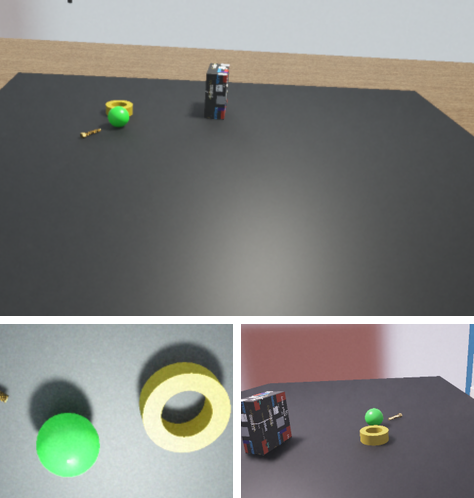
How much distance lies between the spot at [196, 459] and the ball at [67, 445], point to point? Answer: about 4.0 inches
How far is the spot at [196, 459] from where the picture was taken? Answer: about 14.6 inches
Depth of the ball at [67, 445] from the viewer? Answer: about 12.3 inches
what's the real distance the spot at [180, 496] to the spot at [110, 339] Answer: about 5.0 inches
